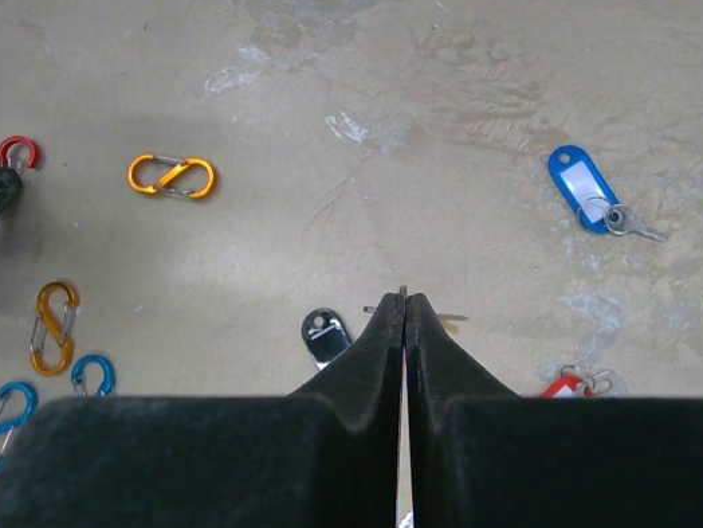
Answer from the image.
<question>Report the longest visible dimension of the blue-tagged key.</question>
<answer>4.3 cm.</answer>
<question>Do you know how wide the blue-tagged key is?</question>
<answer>2.2 cm.</answer>
